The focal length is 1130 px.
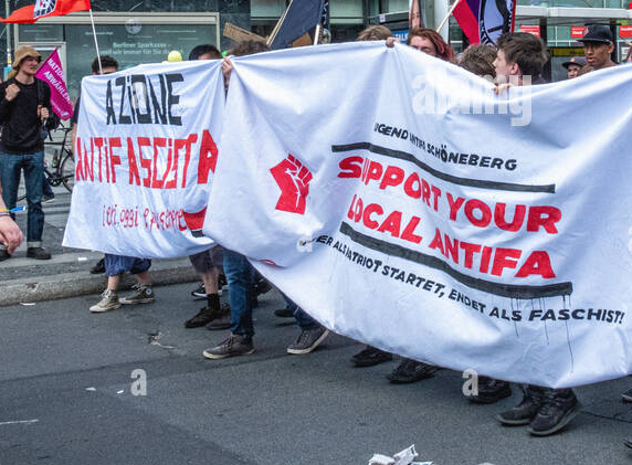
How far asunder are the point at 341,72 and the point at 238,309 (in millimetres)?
1799

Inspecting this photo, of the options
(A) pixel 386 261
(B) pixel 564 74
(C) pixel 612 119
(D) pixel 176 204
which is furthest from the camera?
(B) pixel 564 74

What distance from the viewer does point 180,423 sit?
6.00 metres

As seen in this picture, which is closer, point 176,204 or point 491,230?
point 491,230

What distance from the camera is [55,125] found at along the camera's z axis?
1196 centimetres

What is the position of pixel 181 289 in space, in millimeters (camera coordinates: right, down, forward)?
(-1115, 475, 9872)

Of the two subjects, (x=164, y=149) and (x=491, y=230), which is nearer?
(x=491, y=230)

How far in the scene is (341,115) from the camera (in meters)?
6.62

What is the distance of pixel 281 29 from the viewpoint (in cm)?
859

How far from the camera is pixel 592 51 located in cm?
675

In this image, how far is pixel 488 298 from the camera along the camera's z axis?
18.2 ft

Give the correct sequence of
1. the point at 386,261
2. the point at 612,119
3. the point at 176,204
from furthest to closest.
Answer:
the point at 176,204 > the point at 386,261 > the point at 612,119

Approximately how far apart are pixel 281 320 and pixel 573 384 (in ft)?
12.0

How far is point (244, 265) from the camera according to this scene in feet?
24.5

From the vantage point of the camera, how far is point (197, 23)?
33775 mm

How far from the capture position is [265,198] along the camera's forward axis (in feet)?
23.4

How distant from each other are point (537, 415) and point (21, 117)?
686cm

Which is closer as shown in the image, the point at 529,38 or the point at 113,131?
the point at 529,38

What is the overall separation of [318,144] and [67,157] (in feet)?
47.9

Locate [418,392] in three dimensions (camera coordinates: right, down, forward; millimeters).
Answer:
(573, 889, 6343)

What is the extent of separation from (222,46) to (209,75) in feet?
84.4

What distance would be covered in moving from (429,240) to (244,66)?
85.8 inches

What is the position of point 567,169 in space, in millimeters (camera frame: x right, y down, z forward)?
(1187, -295, 5247)
